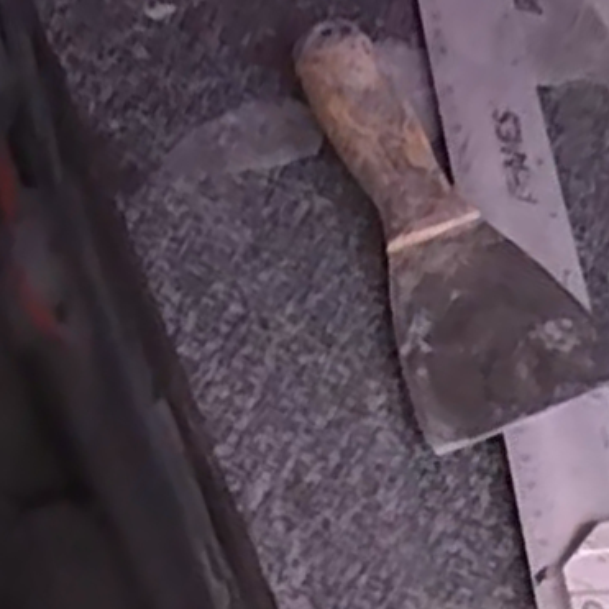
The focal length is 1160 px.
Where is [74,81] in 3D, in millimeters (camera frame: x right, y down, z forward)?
(-93, -90, 473)

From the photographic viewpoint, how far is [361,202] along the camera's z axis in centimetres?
44.6

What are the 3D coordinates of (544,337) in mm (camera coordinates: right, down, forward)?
(82, 12, 411)

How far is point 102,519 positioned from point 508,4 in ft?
3.49

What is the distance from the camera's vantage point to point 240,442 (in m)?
0.39

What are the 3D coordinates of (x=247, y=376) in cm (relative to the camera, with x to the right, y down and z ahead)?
(-2.0, 2.5, 40.7)

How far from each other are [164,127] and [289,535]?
176 millimetres

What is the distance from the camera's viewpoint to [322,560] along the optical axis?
0.37 m

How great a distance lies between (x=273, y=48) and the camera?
0.49 metres

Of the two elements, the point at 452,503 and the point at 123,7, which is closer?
the point at 452,503

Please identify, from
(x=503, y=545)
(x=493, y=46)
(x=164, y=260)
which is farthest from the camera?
(x=493, y=46)

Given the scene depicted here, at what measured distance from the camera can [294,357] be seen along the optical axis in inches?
16.23

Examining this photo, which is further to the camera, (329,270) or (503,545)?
(329,270)

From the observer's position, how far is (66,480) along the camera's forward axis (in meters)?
1.44

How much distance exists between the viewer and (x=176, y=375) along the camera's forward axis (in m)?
0.41

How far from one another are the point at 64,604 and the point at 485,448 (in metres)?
1.16

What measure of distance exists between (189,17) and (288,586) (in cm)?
25.1

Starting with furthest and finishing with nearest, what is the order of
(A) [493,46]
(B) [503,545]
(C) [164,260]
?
1. (A) [493,46]
2. (C) [164,260]
3. (B) [503,545]

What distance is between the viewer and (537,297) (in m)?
0.42

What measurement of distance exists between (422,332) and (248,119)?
0.387 feet

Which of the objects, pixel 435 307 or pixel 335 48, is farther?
pixel 335 48

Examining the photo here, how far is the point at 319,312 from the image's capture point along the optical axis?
16.65 inches

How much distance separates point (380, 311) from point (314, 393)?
0.04 metres
